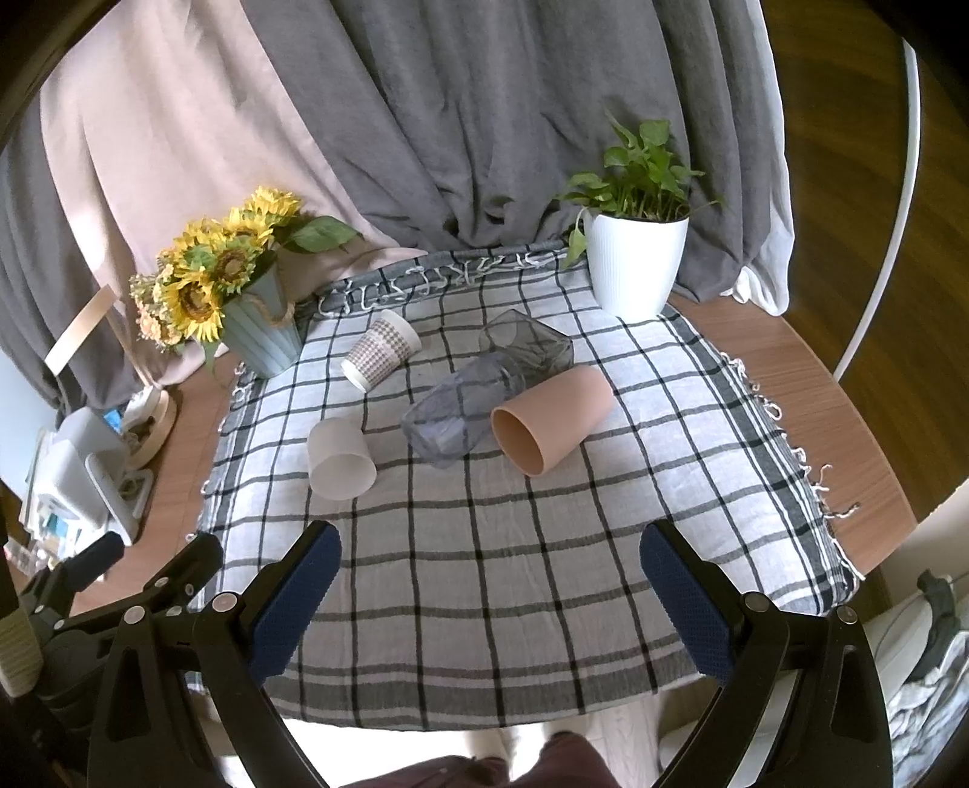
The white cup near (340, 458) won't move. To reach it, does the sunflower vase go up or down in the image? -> down
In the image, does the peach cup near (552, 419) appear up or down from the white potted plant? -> down
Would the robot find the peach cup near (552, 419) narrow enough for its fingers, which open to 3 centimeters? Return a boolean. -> False
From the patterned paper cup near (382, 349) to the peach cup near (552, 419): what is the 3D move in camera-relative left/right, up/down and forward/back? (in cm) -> 18.6 to the right; 8.5 down; 12.4 back
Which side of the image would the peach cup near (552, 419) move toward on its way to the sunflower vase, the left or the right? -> left
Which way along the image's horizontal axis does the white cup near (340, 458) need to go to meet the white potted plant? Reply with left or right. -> right
